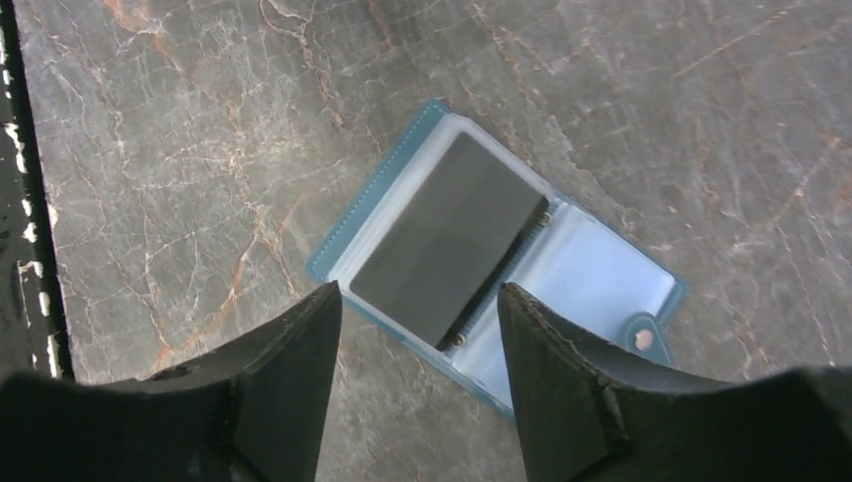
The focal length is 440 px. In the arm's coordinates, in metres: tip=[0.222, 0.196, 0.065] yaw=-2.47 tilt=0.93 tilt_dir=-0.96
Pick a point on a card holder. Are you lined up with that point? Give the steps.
Card holder: pixel (456, 225)
Where the gripper would land if lowered straight down: (413, 284)
Gap right in the image ≈ 0.019 m
Gap up in the image ≈ 0.026 m
Image right, in the arm's axes = (cos(yaw), sin(yaw)) = (cos(-2.47), sin(-2.47)) = (-0.783, -0.622)
Image up, in the arm's axes = (-sin(yaw), cos(yaw)) = (0.622, -0.783)
Move = gap right × image right + gap up × image up = 0.019 × (-0.783, -0.622) + 0.026 × (0.622, -0.783) = (0.001, -0.032) m
Goal = tip + move = (0.222, 0.196) + (0.001, -0.032) = (0.223, 0.164) m
Distance to move = √(0.001² + (-0.032)²) = 0.032 m
Lined up (within 0.02 m)? 0.032 ≥ 0.02, so no
